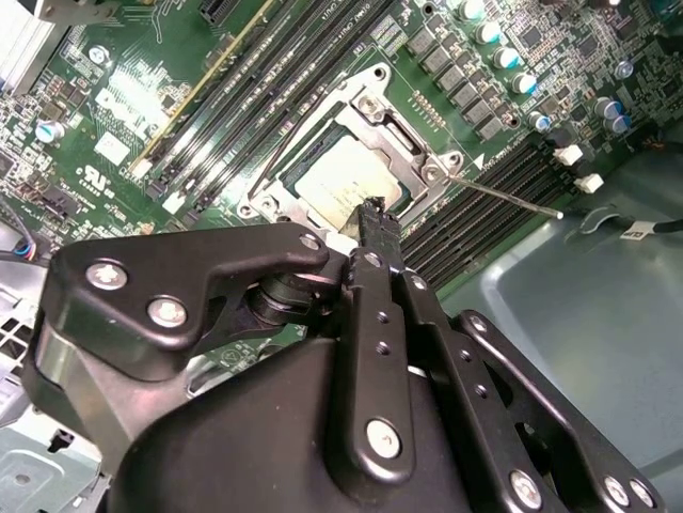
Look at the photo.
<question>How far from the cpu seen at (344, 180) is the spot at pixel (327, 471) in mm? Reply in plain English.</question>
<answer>The real-world distance between the spot at pixel (327, 471) and the cpu seen at (344, 180) is approximately 159 millimeters.</answer>
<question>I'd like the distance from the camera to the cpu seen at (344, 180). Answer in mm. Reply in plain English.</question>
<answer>Along the camera's viewing axis, the cpu seen at (344, 180) is 207 millimeters out.</answer>
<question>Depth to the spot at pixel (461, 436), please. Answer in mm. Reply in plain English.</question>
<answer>The distance from the camera to the spot at pixel (461, 436) is 77 millimeters.</answer>
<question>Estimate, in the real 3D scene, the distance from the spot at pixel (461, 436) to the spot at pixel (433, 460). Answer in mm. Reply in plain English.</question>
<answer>As the crow flies, the spot at pixel (461, 436) to the spot at pixel (433, 460) is 7 millimeters.</answer>
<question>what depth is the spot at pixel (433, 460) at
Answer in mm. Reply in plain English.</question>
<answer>From the viewpoint of this photo, the spot at pixel (433, 460) is 73 millimeters away.</answer>
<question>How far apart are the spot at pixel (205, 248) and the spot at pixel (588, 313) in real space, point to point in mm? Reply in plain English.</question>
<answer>Measured in 3D, the distance from the spot at pixel (205, 248) to the spot at pixel (588, 313) is 166 millimeters.</answer>
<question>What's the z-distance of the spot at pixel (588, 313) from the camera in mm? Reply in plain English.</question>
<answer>From the lens, the spot at pixel (588, 313) is about 181 millimeters away.</answer>
